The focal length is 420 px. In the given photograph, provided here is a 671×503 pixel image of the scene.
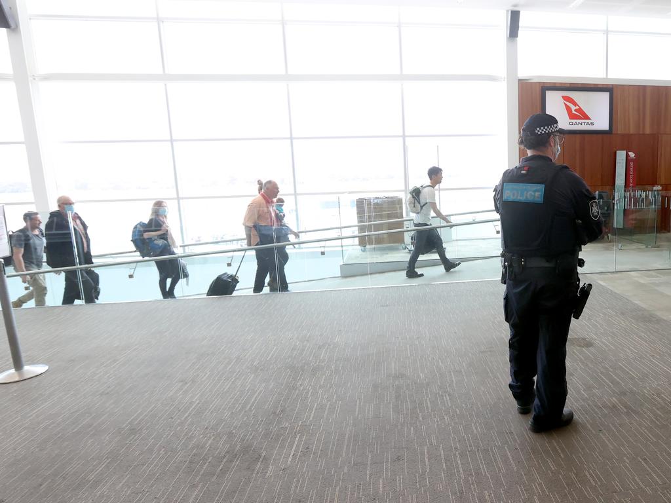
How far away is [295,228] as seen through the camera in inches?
241

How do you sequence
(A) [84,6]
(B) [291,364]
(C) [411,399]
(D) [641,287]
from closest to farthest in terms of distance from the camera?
(C) [411,399] → (B) [291,364] → (D) [641,287] → (A) [84,6]

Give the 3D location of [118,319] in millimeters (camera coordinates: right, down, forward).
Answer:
(-2257, 705, 4410)

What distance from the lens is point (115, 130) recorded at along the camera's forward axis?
9188 mm

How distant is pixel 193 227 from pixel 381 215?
5.28 metres

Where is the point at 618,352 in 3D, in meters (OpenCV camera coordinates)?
(1.93, 0.69, 2.89)

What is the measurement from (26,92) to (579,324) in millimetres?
10471

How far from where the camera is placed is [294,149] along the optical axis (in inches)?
380

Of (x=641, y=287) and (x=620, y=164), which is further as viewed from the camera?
(x=620, y=164)

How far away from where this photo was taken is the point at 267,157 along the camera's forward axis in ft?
31.6

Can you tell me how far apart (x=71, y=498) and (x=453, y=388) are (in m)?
1.96

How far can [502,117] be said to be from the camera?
9.48 meters

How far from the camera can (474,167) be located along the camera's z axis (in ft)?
33.0

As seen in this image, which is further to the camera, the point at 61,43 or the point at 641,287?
the point at 61,43

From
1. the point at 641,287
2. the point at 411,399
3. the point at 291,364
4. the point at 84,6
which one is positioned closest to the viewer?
the point at 411,399

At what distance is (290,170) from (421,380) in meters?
7.76

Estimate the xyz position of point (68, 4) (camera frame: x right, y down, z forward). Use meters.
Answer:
(-5.47, -5.07, 8.70)

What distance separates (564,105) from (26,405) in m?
10.4

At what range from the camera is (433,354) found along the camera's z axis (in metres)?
3.03

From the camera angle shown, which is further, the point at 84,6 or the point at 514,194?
the point at 84,6

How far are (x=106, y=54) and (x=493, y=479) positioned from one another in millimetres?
10217

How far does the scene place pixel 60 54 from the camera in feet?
29.0

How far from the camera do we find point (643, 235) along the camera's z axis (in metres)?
5.45
